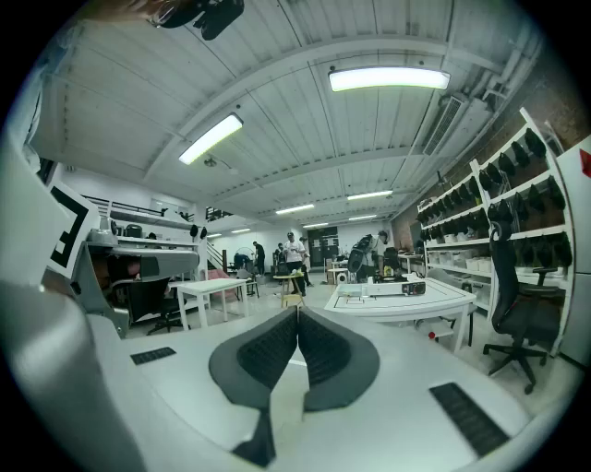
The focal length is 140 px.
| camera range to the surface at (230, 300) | 3.46 m |
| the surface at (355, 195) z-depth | 3.65 m |
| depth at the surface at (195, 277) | 3.03 m |
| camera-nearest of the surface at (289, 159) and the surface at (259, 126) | the surface at (259, 126) |
